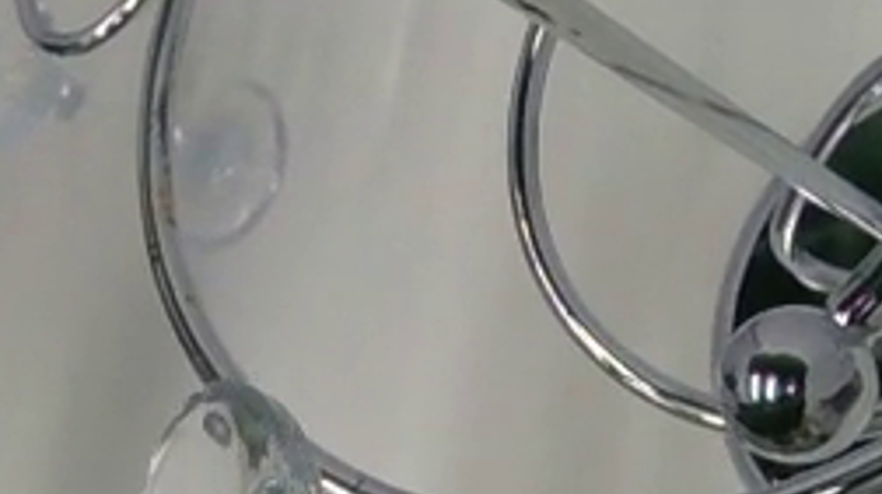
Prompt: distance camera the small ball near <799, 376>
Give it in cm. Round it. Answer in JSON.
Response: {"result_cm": 11}

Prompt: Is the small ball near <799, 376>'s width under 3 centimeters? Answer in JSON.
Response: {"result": true}

